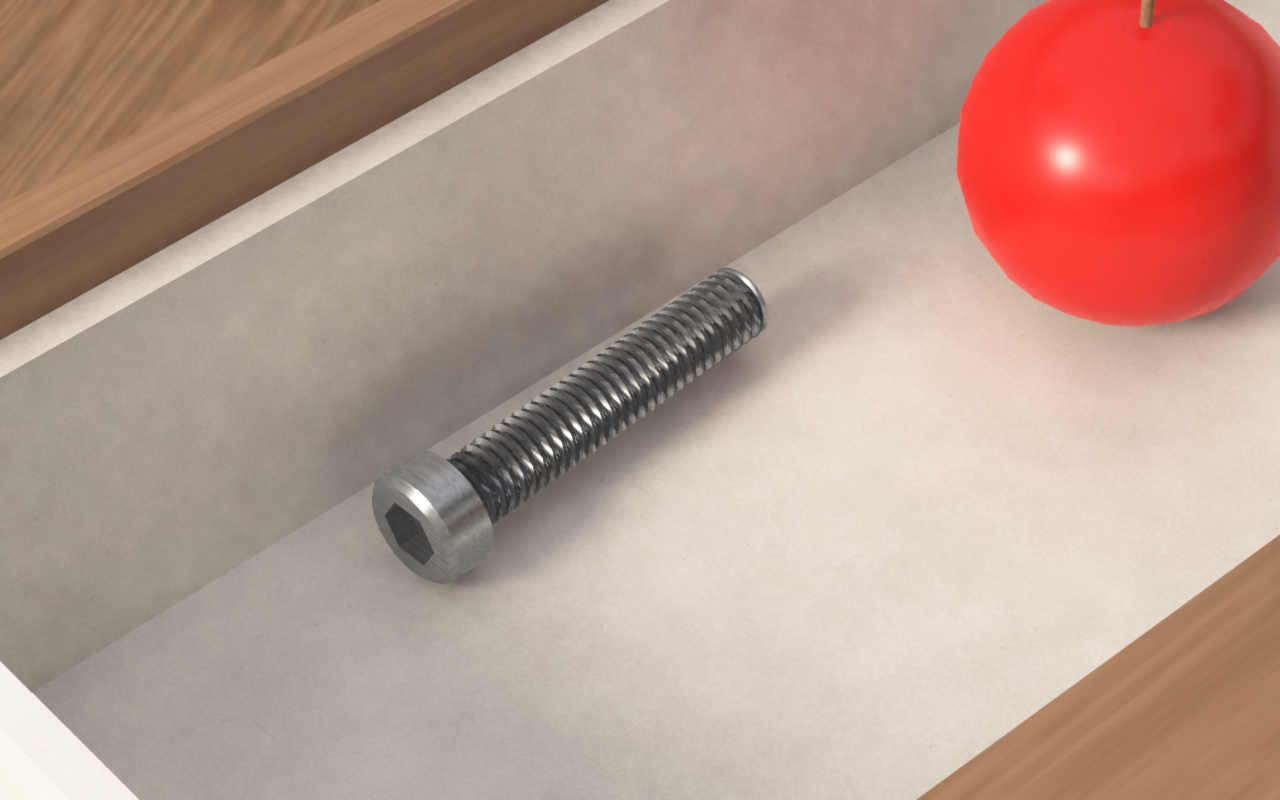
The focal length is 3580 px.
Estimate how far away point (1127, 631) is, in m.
0.684
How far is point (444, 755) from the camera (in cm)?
66.7
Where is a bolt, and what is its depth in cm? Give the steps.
Pixel: (557, 429)
Edges: (390, 547), (755, 286)
Apparent span = √((755 − 390)² + (547 − 286)²) = 449 px
Physical span ≈ 9.4 cm
Depth = focal length × physical span / apparent span = 3580 × 9.4 / 449 = 74.9 cm
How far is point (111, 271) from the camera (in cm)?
64.6
